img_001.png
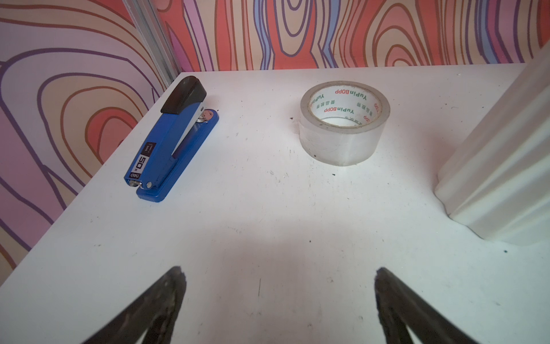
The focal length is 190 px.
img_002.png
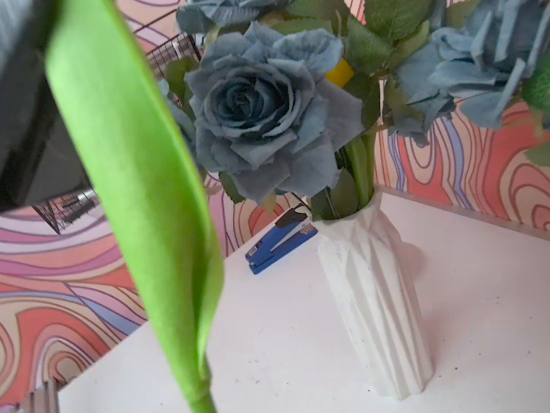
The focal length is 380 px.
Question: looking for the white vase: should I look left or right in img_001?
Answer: Right.

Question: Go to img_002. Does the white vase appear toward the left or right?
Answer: Right.

